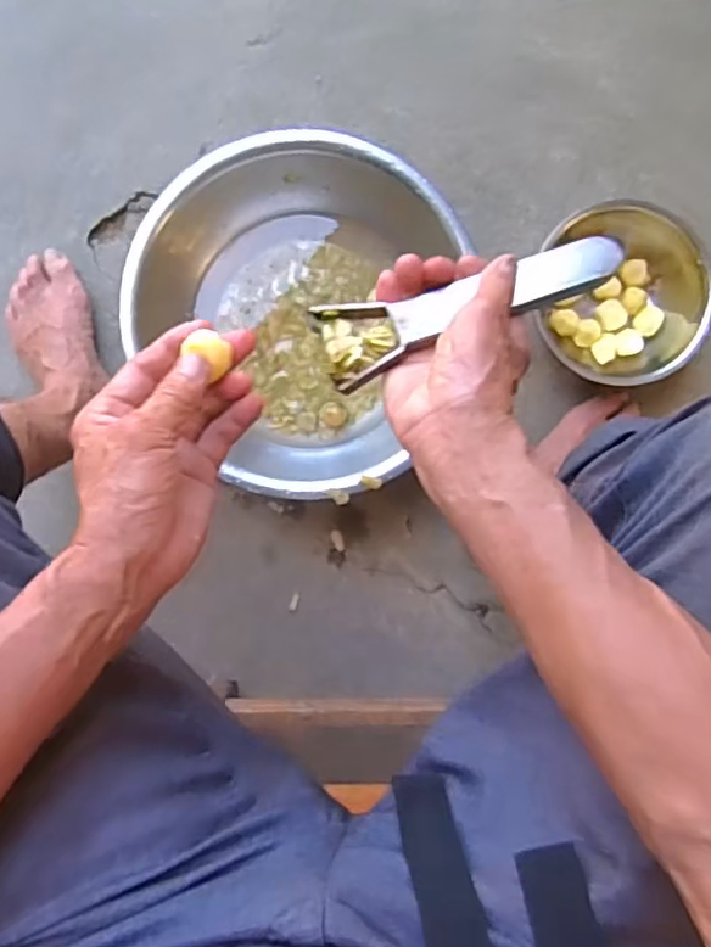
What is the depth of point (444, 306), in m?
0.439
